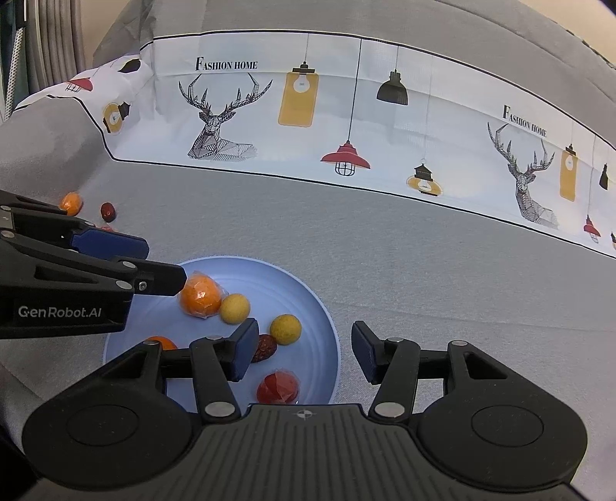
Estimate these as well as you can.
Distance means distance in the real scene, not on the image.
How distant is the point at (90, 289) from the point at (296, 271)? Reply in plain English.
Around 23.3 cm.

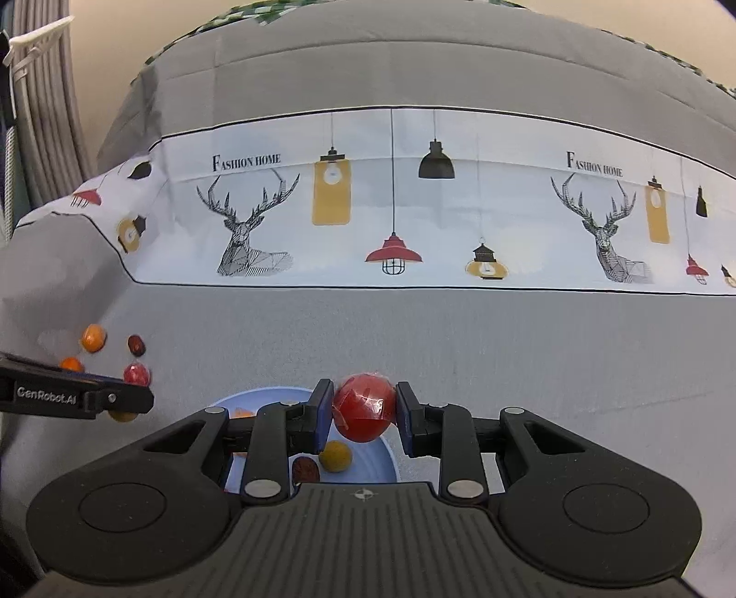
How distant is the point at (534, 298) from the point at (281, 89)? Reply in plain English.
Around 51.6 cm.

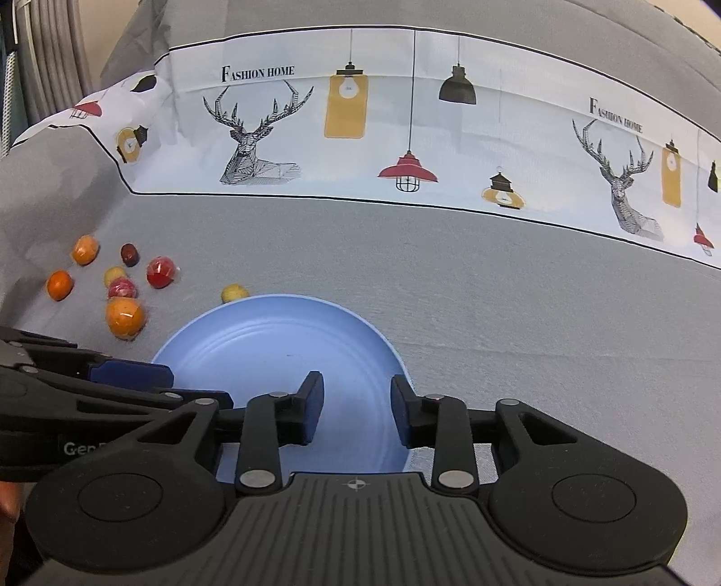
How distant is the point at (233, 116) from the point at (365, 124)? Reply in plain English.
Around 22.7 cm.

